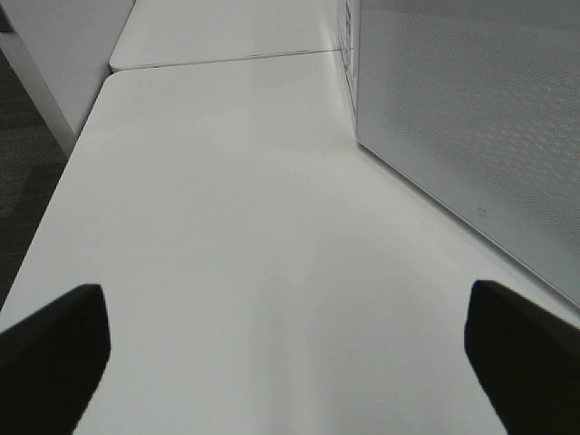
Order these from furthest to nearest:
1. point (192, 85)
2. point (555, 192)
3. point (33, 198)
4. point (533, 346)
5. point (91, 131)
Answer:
point (33, 198) → point (192, 85) → point (91, 131) → point (555, 192) → point (533, 346)

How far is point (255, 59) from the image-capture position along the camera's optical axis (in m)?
0.694

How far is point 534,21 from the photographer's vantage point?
286mm

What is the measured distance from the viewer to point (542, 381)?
3.58 inches

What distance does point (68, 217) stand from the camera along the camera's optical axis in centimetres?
49.9

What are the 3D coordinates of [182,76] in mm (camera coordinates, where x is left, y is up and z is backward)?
(160, 184, -679)

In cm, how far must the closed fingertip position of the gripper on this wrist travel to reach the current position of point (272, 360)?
26.6

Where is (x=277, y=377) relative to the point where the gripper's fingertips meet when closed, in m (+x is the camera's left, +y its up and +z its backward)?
(0.008, -0.111, -0.236)

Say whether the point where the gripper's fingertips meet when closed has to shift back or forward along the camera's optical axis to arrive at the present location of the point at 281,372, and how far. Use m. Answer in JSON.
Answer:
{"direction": "forward", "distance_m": 0.238}

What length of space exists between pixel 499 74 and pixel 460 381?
0.755 feet

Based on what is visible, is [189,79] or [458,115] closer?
[458,115]

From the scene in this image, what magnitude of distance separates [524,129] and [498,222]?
0.103 m

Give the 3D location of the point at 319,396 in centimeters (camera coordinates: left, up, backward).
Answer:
(-2.4, -15.2, -34.4)

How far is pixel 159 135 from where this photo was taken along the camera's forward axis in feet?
1.922

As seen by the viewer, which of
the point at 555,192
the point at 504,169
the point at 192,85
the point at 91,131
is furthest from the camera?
the point at 192,85

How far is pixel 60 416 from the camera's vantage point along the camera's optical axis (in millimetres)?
97

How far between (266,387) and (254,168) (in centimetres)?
25.5

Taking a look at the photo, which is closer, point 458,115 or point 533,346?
point 533,346

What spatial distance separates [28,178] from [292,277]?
1.399 metres

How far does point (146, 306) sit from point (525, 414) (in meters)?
0.367

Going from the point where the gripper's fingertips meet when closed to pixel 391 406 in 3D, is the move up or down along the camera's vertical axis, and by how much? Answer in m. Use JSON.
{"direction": "down", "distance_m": 0.123}

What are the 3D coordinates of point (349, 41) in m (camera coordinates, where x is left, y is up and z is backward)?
(-0.076, 0.194, -0.556)

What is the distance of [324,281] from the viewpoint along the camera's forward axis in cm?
41.3

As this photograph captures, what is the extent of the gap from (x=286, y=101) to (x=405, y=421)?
1.377ft

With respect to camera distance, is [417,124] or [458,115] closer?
[458,115]

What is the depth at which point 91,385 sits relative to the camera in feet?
0.365

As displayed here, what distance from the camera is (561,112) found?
11.82 inches
